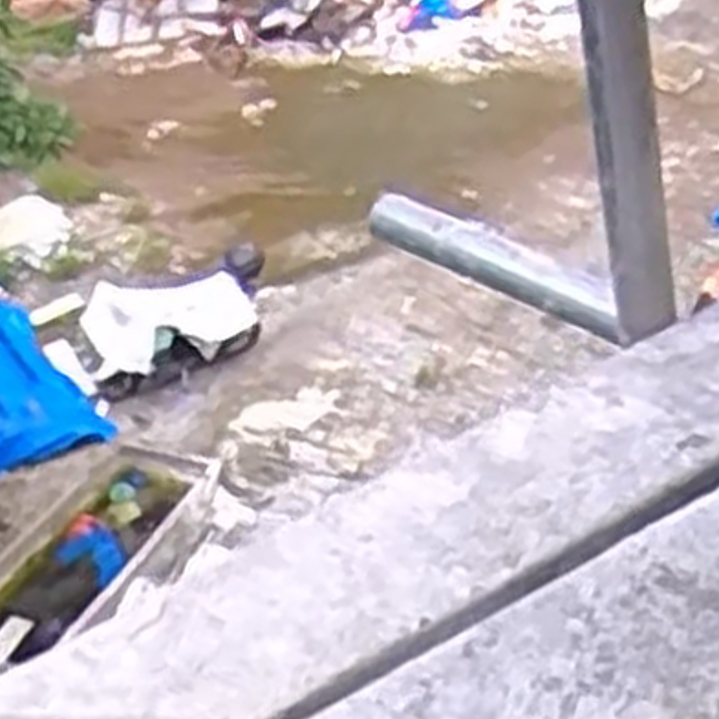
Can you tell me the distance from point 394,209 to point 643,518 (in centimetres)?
58.0

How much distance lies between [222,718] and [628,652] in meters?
0.246

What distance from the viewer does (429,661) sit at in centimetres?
89.6

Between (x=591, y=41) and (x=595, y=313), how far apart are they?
38.8 cm

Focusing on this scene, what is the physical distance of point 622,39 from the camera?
38.60 inches

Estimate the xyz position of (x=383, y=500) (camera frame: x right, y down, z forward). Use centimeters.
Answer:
(1.7, 9.7, 102.4)

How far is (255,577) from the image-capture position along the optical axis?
1002 millimetres

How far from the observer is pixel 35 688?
0.954 metres

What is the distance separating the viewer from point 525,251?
134.5 centimetres

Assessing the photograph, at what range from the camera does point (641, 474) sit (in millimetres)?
1003

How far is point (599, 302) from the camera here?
4.217 ft

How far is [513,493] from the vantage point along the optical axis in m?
1.005

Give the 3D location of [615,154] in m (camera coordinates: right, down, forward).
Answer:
(0.185, -0.148, 1.045)

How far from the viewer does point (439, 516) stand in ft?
3.273

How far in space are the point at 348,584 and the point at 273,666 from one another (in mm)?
75

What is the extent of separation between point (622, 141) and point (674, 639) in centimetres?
36.8

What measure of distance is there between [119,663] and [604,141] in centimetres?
47.8

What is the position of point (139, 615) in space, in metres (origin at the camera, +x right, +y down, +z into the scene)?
(-0.141, 0.166, 0.985)

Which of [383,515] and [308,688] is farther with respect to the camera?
[383,515]
